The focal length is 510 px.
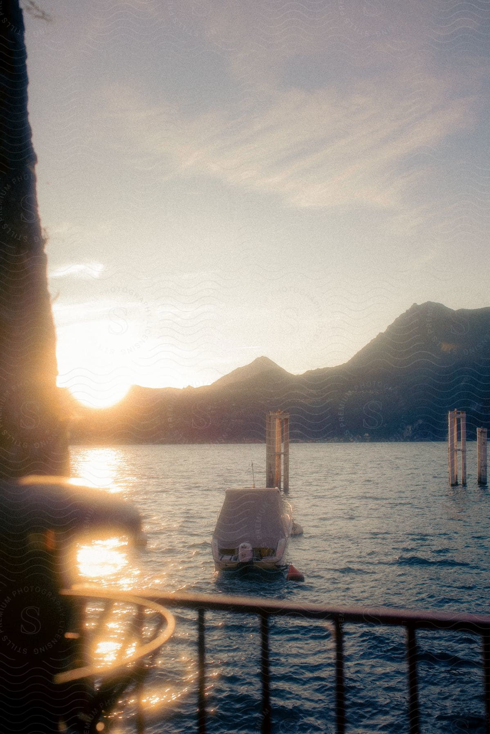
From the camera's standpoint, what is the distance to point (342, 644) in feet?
9.00

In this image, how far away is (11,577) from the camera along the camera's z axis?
2893 millimetres

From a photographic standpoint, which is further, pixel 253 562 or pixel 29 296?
pixel 253 562

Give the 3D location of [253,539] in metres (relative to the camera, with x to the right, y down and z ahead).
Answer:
(0.33, 6.53, 19.34)

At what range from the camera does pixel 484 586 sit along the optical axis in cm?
1852

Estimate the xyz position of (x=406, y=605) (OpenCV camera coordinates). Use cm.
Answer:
(514, 762, 1630)

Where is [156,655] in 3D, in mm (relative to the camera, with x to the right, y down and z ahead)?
(-533, 1731, 3064)

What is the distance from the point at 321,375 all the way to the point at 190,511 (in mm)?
17738

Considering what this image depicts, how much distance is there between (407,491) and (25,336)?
178 ft

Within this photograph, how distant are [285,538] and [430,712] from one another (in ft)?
31.7

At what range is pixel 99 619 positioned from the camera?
4.37 m

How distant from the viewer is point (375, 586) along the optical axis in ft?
60.6

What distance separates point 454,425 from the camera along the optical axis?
4512cm

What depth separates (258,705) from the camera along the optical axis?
1058 centimetres

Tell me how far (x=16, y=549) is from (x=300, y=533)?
26966mm

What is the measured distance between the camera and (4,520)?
281 cm

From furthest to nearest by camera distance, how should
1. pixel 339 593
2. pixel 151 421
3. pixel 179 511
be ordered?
pixel 179 511 > pixel 339 593 > pixel 151 421

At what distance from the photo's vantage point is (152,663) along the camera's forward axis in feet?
11.4

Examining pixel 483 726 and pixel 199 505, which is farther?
pixel 199 505

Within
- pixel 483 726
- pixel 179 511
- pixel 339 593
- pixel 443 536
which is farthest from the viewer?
pixel 179 511

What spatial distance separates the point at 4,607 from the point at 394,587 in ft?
58.8

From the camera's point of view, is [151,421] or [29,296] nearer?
[29,296]

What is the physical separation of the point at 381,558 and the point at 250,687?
13282 millimetres
